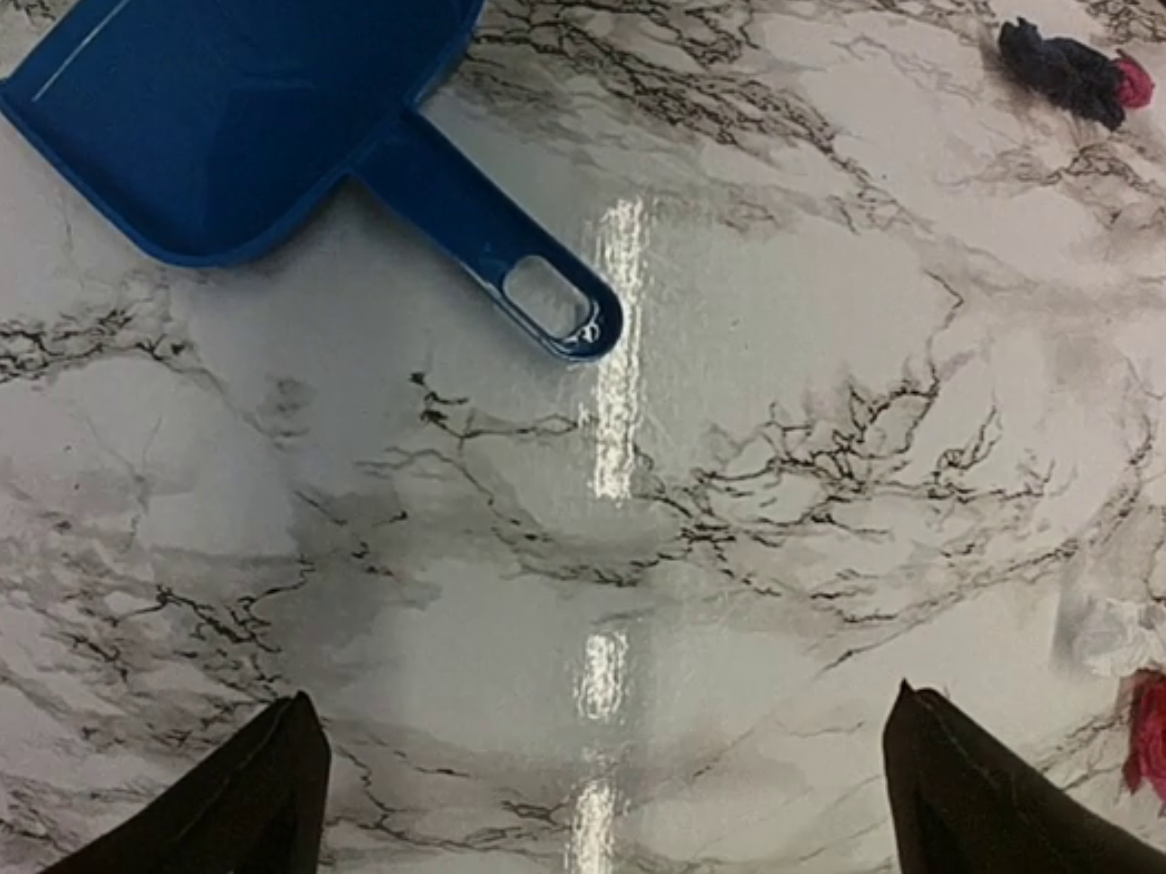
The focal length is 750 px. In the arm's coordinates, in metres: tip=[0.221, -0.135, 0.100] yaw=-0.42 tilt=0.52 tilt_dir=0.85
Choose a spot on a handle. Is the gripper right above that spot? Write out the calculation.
Handle: at (414, 172)
Where the gripper would land: (545, 585)
Error right in the picture ≈ -0.031 m
Error up in the picture ≈ 0.102 m
Picture right, in the arm's axes = (cos(yaw), sin(yaw)) = (cos(-0.42), sin(-0.42)) = (0.913, -0.408)
Picture up, in the arm's axes = (-sin(yaw), cos(yaw)) = (0.408, 0.913)
Move = error right * picture right + error up * picture up = -0.031 * (0.913, -0.408) + 0.102 * (0.408, 0.913) = (0.013, 0.106) m
Goal = tip + move = (0.221, -0.135) + (0.013, 0.106) = (0.234, -0.029) m
Distance to move = sqrt(0.013^2 + 0.106^2) = 0.107 m
Lined up (within 0.02 m)? 0.107 >= 0.02, so no
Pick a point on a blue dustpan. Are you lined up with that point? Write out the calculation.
Blue dustpan: at (252, 63)
Where the gripper would land: (545, 585)
Error right in the picture ≈ -0.081 m
Error up in the picture ≈ 0.139 m
Picture right, in the arm's axes = (cos(yaw), sin(yaw)) = (cos(-0.42), sin(-0.42)) = (0.913, -0.408)
Picture up, in the arm's axes = (-sin(yaw), cos(yaw)) = (0.408, 0.913)
Move = error right * picture right + error up * picture up = -0.081 * (0.913, -0.408) + 0.139 * (0.408, 0.913) = (-0.017, 0.160) m
Goal = tip + move = (0.221, -0.135) + (-0.017, 0.160) = (0.204, 0.025) m
Distance to move = sqrt((-0.017)^2 + 0.160^2) = 0.161 m
Lined up (within 0.02 m)? 0.161 >= 0.02, so no
